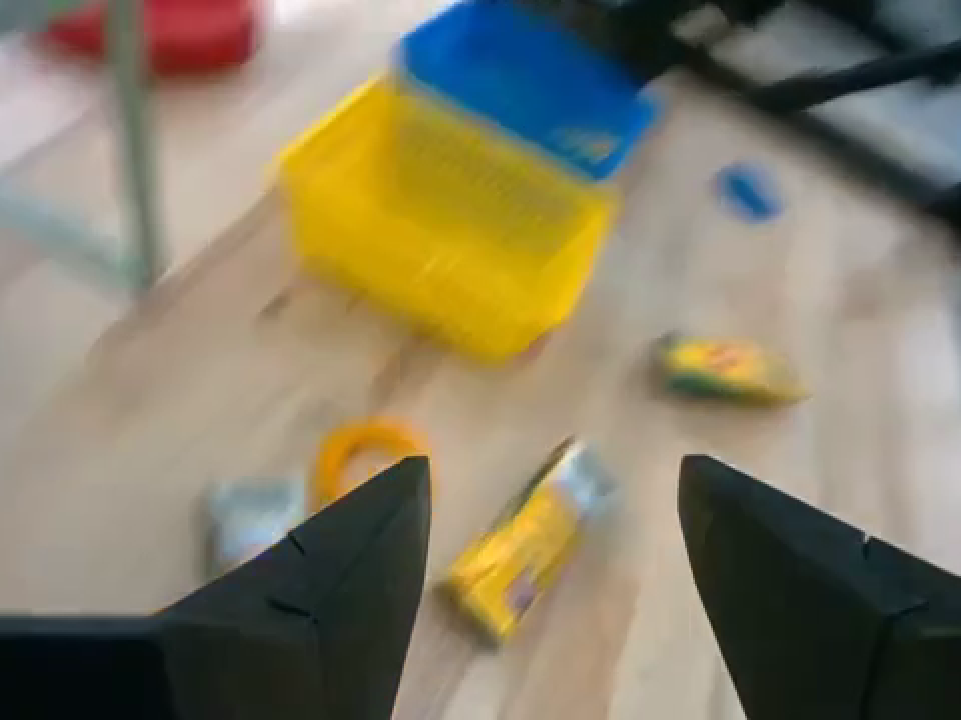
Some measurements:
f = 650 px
Pick the item nearer the photo's left edge: the small silvery packet near <257, 525> or the yellow packet near <527, 541>? Return JSON.
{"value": "the small silvery packet"}
Exchanging the small silvery packet near <257, 525> with the yellow packet near <527, 541>, does the small silvery packet near <257, 525> travel toward the image's right or left side? Return JSON.
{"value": "right"}
